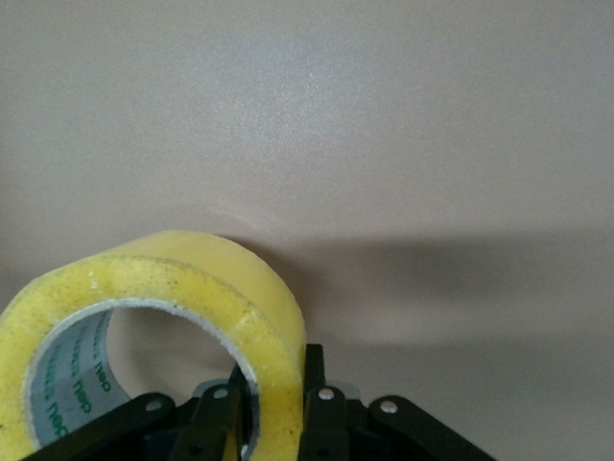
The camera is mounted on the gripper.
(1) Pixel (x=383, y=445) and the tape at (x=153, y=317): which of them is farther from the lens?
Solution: tape at (x=153, y=317)
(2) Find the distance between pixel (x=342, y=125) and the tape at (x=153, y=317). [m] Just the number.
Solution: 0.141
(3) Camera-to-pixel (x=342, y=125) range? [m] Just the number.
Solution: 0.176
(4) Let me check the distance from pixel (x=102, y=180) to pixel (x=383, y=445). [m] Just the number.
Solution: 0.182
